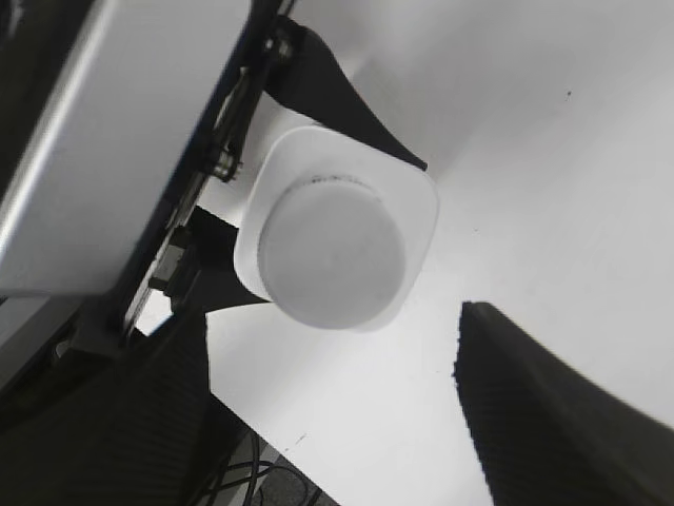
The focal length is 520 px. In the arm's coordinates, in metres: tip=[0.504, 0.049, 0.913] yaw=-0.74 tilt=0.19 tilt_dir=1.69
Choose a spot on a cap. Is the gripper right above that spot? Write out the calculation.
Cap: at (331, 253)
Spot straight below the gripper: (344, 301)
Error right in the picture ≈ -0.004 m
Error up in the picture ≈ 0.013 m
Picture right, in the arm's axes = (cos(yaw), sin(yaw)) = (cos(-0.74), sin(-0.74)) = (0.738, -0.674)
Picture up, in the arm's axes = (-sin(yaw), cos(yaw)) = (0.674, 0.738)
Move = error right · picture right + error up · picture up = -0.004 · (0.738, -0.674) + 0.013 · (0.674, 0.738) = (0.006, 0.012) m
New position = tip + move = (0.504, 0.049) + (0.006, 0.012) = (0.510, 0.061) m
Length of the move = √(0.006² + 0.012²) = 0.013 m
Lined up (within 0.02 m)? 0.013 < 0.02, so yes
